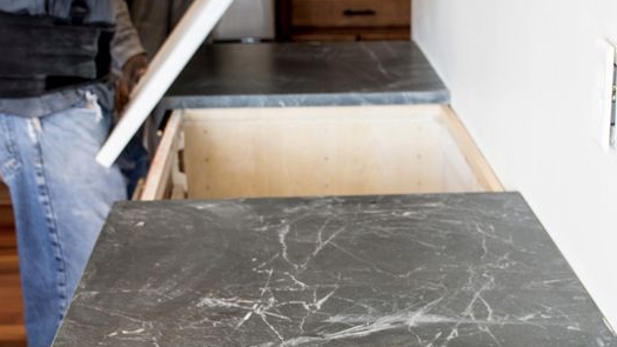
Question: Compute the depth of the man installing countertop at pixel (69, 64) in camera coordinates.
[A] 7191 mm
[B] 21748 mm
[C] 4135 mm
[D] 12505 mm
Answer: C

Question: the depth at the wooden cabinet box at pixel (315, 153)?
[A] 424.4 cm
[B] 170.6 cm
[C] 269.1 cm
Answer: A

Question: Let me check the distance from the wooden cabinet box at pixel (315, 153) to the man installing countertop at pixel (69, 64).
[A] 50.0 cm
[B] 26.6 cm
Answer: A

